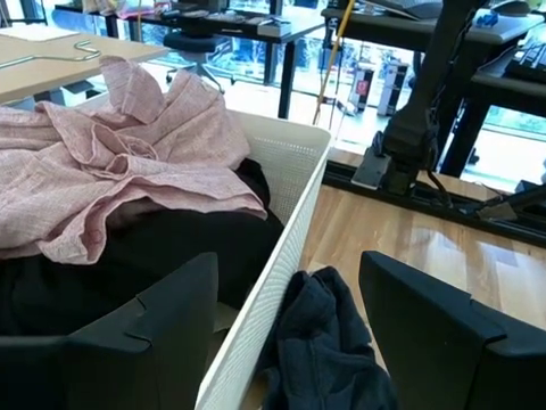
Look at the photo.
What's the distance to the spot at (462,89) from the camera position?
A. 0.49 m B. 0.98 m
B
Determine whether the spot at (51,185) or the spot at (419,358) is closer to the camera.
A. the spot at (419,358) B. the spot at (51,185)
A
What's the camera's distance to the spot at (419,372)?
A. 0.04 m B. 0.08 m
B
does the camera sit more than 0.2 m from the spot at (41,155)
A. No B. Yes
B
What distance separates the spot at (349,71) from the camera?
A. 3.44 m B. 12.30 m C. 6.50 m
A
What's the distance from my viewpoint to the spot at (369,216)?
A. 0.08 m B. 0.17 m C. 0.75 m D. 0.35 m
C
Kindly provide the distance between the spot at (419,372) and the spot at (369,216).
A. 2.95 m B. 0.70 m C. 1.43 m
B
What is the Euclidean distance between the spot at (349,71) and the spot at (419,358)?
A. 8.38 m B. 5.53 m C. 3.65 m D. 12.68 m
C
